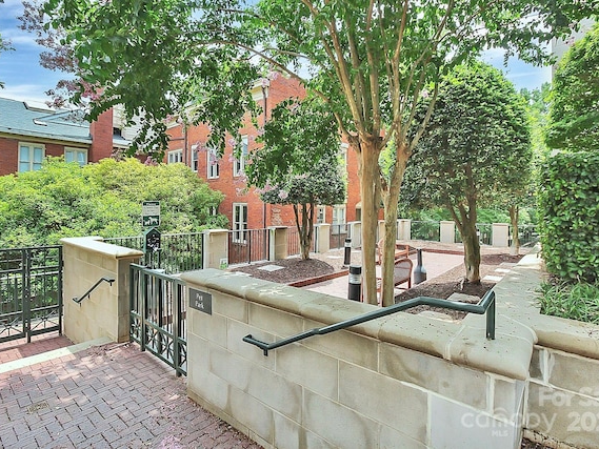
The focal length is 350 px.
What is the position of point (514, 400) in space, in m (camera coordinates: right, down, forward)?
(0.96, 0.79, 1.56)

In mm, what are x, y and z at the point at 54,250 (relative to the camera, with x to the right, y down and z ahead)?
(-5727, 615, 8484)

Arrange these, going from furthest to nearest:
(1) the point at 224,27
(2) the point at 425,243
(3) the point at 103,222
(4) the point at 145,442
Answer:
(2) the point at 425,243 > (3) the point at 103,222 > (1) the point at 224,27 > (4) the point at 145,442

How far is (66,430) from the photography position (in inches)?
123

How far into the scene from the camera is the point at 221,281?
3184 millimetres

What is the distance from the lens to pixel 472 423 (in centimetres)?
169

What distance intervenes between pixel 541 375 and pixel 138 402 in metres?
3.50

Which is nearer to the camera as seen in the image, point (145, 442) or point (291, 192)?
point (145, 442)

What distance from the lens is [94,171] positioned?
14.0m

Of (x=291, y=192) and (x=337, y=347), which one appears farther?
(x=291, y=192)

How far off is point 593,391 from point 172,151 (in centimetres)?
2215

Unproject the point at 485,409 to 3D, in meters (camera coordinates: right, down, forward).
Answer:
(0.88, 0.87, 1.64)

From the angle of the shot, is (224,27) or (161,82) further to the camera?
(224,27)

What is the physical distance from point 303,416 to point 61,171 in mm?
12385

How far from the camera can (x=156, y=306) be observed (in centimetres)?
449

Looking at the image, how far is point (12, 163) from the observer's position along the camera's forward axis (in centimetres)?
1730

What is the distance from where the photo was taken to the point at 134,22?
2.92 meters

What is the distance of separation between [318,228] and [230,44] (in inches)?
376

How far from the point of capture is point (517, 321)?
2.46 metres

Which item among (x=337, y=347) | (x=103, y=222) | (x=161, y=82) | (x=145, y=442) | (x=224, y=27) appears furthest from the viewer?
(x=103, y=222)

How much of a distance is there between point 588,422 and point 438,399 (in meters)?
1.26

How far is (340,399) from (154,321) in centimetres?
306

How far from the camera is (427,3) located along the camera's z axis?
14.9 ft
